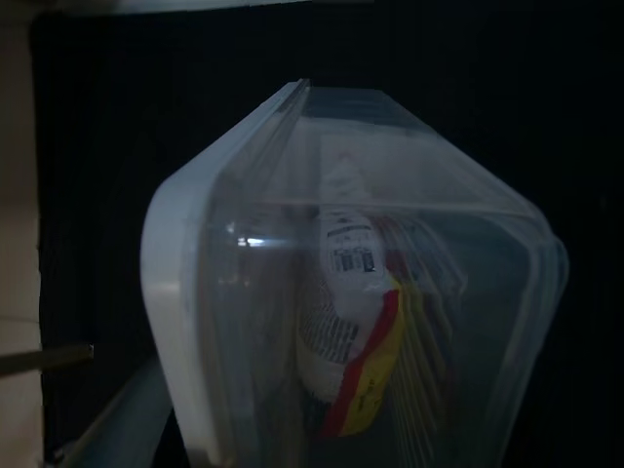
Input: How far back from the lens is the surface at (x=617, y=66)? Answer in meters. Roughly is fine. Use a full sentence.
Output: The distance between the lens and the surface at (x=617, y=66) is 0.49 meters.
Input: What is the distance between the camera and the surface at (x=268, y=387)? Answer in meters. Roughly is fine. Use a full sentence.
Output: Looking through the camera, the surface at (x=268, y=387) is about 0.09 meters away.
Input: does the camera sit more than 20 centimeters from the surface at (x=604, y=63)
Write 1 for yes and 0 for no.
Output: 1
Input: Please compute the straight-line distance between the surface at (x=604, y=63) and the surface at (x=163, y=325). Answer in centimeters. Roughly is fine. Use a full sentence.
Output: A straight line from the surface at (x=604, y=63) to the surface at (x=163, y=325) would be 62 centimeters long.
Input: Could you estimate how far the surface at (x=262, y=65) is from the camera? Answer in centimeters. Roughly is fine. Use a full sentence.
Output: The z-distance from the camera to the surface at (x=262, y=65) is 57 centimeters.
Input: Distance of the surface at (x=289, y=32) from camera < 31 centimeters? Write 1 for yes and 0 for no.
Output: 0
